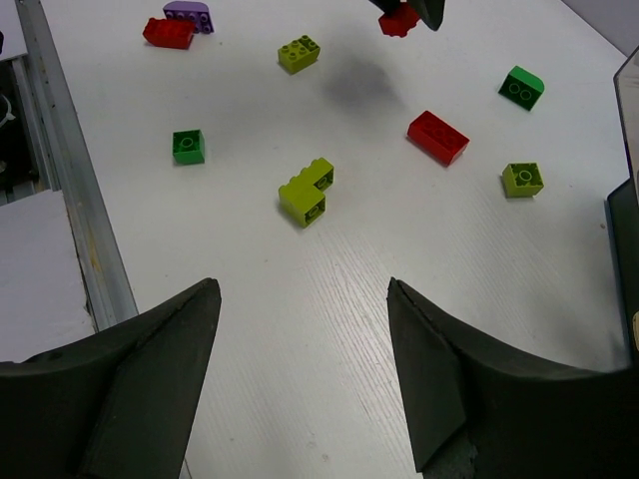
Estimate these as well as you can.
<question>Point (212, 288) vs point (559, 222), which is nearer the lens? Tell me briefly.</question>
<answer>Should be point (212, 288).</answer>
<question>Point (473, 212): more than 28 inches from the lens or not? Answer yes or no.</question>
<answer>no</answer>
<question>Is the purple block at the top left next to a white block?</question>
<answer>No, the block next to the purple one is red.</answer>
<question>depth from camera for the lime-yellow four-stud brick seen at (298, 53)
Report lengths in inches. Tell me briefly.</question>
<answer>20 inches, roughly.</answer>
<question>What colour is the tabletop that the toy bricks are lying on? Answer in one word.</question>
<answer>White</answer>
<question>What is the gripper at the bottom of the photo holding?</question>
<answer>Nothing, it's empty</answer>
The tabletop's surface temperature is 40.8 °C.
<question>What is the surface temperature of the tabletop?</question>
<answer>40.8 °C</answer>
